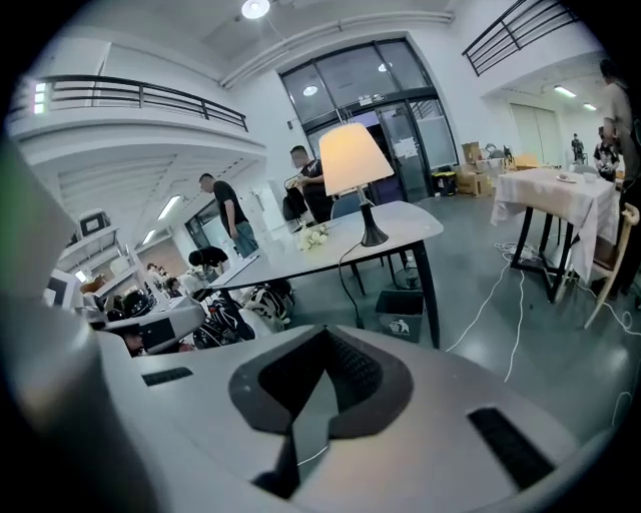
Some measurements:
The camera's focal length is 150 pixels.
Q: Which object lies further away from the lens, the surface at column 256, row 325 or the surface at column 281, row 230? Use a full sentence.
A: Measured from the camera, the farther of the surface at column 256, row 325 and the surface at column 281, row 230 is the surface at column 281, row 230.
Q: In this picture, how far from the camera is the surface at column 292, row 133? Report lengths in feet. Use a full sentence.
A: The camera is separated from the surface at column 292, row 133 by 9.8 feet.
Q: nearer the camera? the surface at column 249, row 182 or the surface at column 217, row 221
Use a full sentence.
A: Between the surface at column 249, row 182 and the surface at column 217, row 221, the one that comes first in depth is the surface at column 249, row 182.
Q: What distance separates the surface at column 197, row 181 from the camera? Report lengths in feet. Use a full sentence.
A: In this image, the depth of the surface at column 197, row 181 is roughly 9.9 feet.
